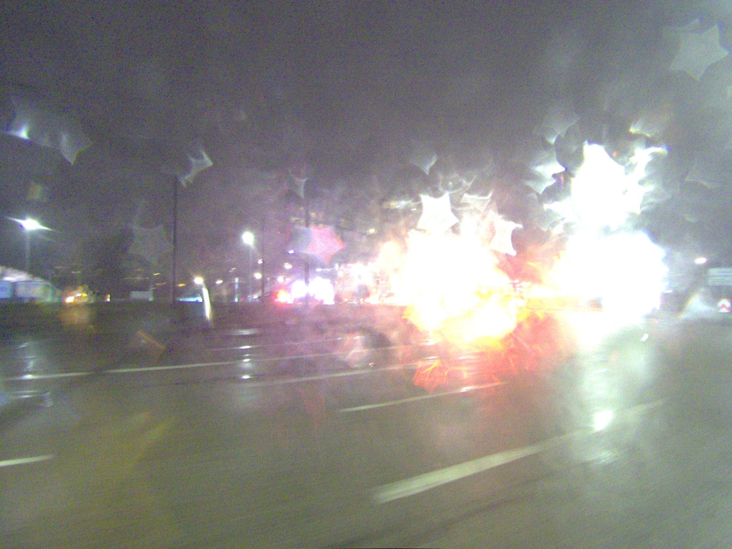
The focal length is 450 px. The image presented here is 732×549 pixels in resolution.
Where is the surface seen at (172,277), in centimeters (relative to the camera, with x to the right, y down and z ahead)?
(-1277, 17, 3081)

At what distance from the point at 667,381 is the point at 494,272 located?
179 feet

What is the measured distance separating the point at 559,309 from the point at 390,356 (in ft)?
136

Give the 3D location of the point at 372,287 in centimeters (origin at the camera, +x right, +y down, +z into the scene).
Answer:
(84, 148, 5371)

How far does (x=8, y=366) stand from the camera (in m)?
8.24

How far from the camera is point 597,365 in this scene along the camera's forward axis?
8.48 m

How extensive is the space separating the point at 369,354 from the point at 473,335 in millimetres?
4910

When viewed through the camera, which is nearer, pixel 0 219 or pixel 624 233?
pixel 624 233

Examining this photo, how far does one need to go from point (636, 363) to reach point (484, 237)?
52.7 metres

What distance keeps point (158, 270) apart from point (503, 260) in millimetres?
51837

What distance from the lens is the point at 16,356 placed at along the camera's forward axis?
9.33 m

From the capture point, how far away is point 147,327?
47.3 feet

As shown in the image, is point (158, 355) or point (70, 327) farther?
point (70, 327)

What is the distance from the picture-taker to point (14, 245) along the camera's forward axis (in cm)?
7415

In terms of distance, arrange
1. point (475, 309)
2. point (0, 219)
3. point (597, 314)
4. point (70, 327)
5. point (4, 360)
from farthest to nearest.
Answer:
point (0, 219), point (597, 314), point (475, 309), point (70, 327), point (4, 360)

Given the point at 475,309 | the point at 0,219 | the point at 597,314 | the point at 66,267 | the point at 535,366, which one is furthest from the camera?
the point at 0,219

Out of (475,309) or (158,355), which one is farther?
(475,309)

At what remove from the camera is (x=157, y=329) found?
14.2 meters

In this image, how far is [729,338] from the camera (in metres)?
24.7

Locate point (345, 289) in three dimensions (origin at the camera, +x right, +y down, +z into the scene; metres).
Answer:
(-2.47, 1.74, 54.85)

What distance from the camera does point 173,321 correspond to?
54.3 feet

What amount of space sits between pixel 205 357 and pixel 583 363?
7477 millimetres

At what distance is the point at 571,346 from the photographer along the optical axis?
438 inches
